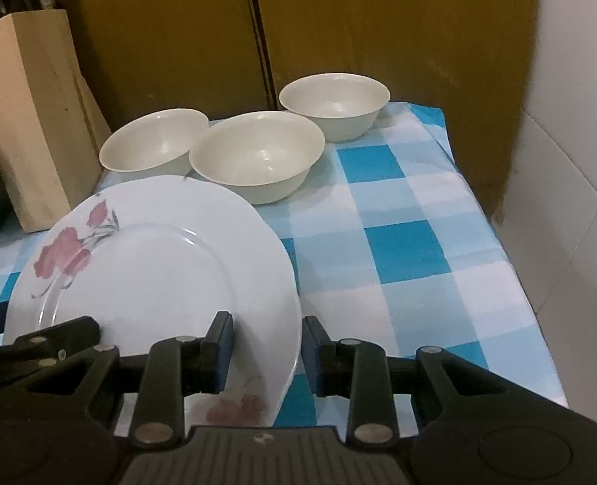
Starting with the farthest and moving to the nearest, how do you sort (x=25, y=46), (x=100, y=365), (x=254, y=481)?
(x=25, y=46) > (x=100, y=365) > (x=254, y=481)

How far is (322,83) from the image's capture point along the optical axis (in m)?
0.407

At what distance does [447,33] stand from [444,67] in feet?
0.153

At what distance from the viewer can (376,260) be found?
0.896ft

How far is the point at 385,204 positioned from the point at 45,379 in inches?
11.28

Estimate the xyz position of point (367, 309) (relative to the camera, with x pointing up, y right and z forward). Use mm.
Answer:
(-44, 46, 245)

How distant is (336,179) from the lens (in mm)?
341

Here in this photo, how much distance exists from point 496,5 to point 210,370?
19.70 inches

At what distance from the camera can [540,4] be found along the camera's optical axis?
0.346 m

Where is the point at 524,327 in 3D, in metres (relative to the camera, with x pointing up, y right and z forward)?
(-0.059, 0.157, 0.221)

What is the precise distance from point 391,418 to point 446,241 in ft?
0.784

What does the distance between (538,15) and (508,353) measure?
44.3 cm

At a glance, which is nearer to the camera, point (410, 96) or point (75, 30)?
point (75, 30)

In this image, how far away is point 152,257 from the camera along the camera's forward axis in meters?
0.173

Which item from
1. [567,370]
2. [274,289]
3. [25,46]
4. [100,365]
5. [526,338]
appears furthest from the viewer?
[567,370]

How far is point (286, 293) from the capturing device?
0.147 meters

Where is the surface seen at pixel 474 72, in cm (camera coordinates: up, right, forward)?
(21.9, 23.7, 42.1)

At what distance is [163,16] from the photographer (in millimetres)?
346

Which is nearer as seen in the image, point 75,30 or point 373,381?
point 373,381

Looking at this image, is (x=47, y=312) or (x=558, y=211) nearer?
(x=47, y=312)

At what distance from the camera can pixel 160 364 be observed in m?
0.080

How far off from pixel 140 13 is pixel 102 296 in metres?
0.341

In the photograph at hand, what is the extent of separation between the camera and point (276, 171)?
1.137 ft
